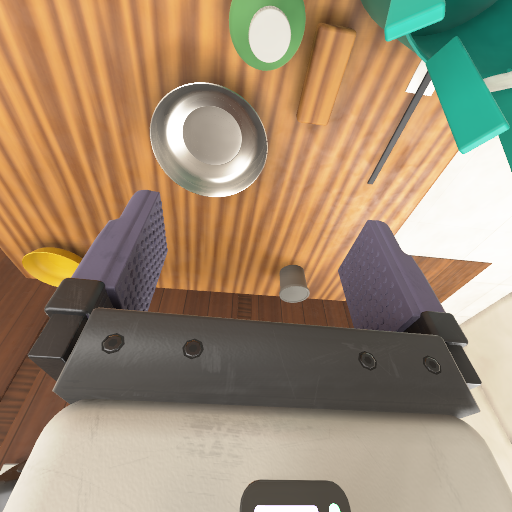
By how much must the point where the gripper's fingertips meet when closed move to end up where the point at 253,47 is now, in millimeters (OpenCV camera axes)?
(-5, -191, 119)

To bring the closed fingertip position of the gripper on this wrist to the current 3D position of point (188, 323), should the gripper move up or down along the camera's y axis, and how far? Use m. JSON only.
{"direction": "down", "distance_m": 0.027}

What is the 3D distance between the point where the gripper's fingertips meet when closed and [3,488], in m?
0.299

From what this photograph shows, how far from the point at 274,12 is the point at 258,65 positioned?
79 millimetres

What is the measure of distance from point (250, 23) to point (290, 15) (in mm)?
56

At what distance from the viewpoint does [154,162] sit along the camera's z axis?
1.881 feet

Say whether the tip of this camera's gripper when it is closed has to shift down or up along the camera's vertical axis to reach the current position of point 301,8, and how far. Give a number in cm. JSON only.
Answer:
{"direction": "up", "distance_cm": 25.1}

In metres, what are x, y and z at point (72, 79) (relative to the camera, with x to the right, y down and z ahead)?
(-0.322, -0.310, 0.455)

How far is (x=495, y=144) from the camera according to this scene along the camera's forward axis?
4.218 feet

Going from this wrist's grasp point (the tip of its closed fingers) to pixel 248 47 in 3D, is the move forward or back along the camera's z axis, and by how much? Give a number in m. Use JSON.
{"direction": "forward", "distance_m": 0.156}

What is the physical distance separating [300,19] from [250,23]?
0.073 m

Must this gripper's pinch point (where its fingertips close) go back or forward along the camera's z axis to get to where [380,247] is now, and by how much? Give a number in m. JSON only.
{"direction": "back", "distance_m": 0.021}

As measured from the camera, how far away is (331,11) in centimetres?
39.2

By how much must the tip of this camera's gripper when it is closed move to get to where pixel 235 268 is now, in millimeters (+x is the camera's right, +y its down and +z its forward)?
(-70, 51, 725)

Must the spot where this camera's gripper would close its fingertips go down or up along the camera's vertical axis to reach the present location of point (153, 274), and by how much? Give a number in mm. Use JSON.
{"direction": "down", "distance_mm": 18}

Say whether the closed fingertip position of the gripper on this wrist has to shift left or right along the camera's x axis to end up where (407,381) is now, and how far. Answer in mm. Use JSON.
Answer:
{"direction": "right", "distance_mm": 34}

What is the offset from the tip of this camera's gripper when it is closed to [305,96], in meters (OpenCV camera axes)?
(0.084, -0.269, 0.322)

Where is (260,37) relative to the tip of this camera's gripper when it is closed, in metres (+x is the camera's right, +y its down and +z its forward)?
(0.001, -0.196, 0.113)

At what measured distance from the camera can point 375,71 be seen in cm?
45.0

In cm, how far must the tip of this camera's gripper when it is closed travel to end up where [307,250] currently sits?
67.9
